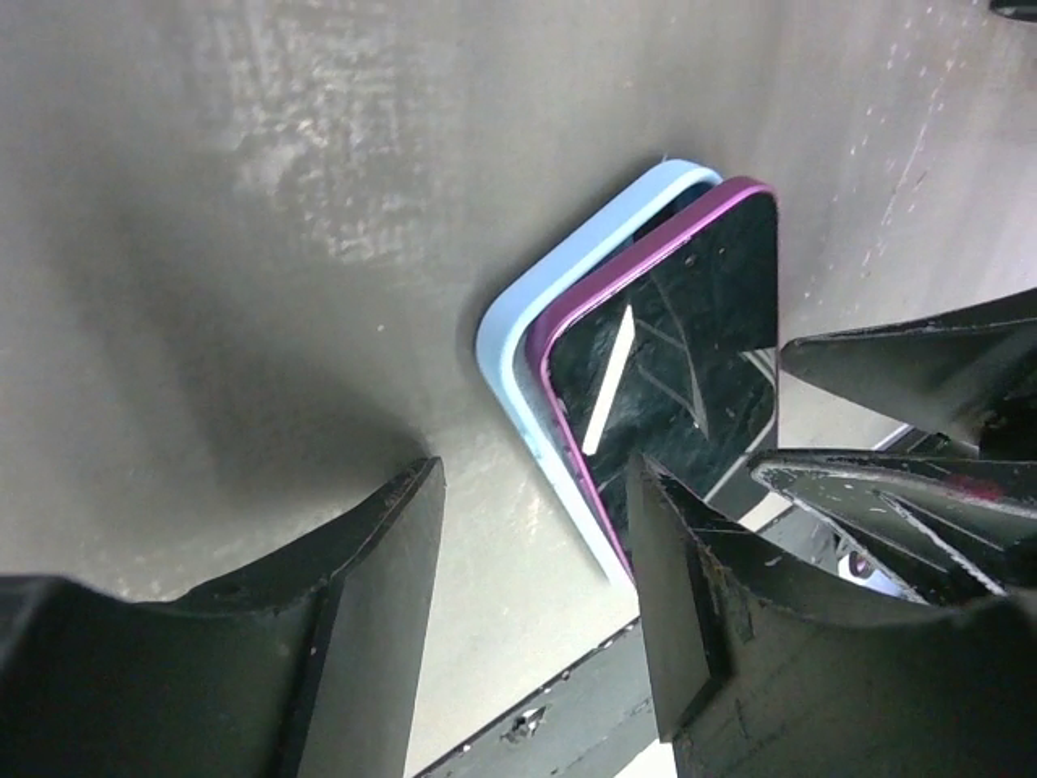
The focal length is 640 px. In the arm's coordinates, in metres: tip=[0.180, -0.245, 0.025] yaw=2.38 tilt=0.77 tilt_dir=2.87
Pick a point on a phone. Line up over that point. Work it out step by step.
Phone: at (650, 357)
Spot straight below the gripper: (489, 440)
Offset right in the image ≈ 0.036 m
Offset up in the image ≈ 0.020 m
Image right, in the arm's axes = (cos(yaw), sin(yaw)) = (cos(2.38), sin(2.38)) = (-0.724, 0.690)
Image up, in the arm's axes = (-sin(yaw), cos(yaw)) = (-0.690, -0.724)
Move = offset right × image right + offset up × image up = 0.036 × (-0.724, 0.690) + 0.020 × (-0.690, -0.724) = (-0.040, 0.010) m
Target = tip + move = (0.180, -0.245) + (-0.040, 0.010) = (0.140, -0.235) m
Distance to move = √((-0.040)² + 0.010²) = 0.041 m
Lined up before the move (within 0.02 m)? 0.041 ≥ 0.02, so no
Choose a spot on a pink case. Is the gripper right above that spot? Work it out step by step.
Pink case: at (595, 287)
Spot straight below the gripper: (489, 440)
Offset right in the image ≈ 0.017 m
Offset up in the image ≈ 0.043 m
Image right, in the arm's axes = (cos(yaw), sin(yaw)) = (cos(2.38), sin(2.38)) = (-0.724, 0.690)
Image up, in the arm's axes = (-sin(yaw), cos(yaw)) = (-0.690, -0.724)
Move = offset right × image right + offset up × image up = 0.017 × (-0.724, 0.690) + 0.043 × (-0.690, -0.724) = (-0.042, -0.019) m
Target = tip + move = (0.180, -0.245) + (-0.042, -0.019) = (0.138, -0.264) m
Distance to move = √((-0.042)² + (-0.019)²) = 0.046 m
Lined up (within 0.02 m)? 0.046 ≥ 0.02, so no
